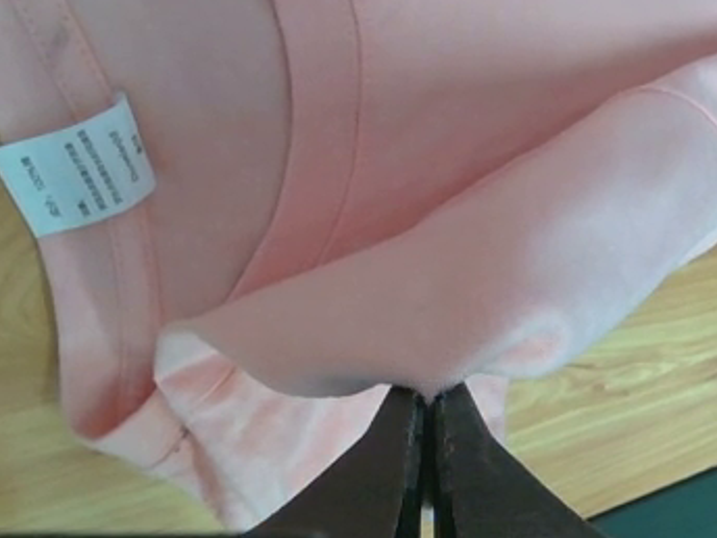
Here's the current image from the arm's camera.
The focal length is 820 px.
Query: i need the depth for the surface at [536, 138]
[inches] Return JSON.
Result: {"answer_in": 10.3}
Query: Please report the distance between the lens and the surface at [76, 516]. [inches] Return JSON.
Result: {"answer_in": 10.2}
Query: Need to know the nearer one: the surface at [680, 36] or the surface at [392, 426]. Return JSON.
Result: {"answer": "surface at [392, 426]"}
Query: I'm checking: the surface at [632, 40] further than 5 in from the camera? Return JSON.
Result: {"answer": true}
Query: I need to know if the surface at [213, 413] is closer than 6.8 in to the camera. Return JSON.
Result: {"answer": false}
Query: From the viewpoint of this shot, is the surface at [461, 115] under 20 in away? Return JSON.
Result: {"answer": true}
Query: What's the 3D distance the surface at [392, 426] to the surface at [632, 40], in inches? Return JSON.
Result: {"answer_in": 7.8}
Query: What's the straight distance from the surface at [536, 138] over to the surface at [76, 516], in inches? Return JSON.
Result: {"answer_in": 7.4}
